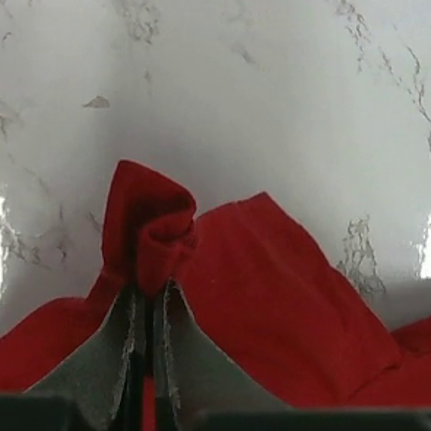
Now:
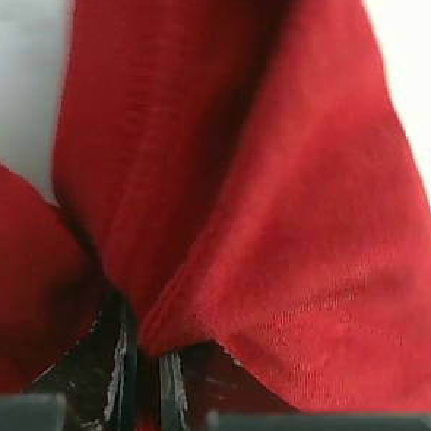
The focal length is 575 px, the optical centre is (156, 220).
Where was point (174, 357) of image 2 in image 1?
on the gripper
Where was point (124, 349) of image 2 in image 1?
on the gripper
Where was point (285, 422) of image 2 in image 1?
on the gripper
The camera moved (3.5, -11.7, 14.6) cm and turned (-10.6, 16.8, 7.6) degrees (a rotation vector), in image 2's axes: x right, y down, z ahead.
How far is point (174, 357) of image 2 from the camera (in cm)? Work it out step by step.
Match in image 1: it moves with the camera, so can't triangulate
Depth ≈ 9.2 cm
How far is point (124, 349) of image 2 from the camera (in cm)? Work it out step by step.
Match in image 1: it moves with the camera, so can't triangulate
Depth ≈ 9.5 cm
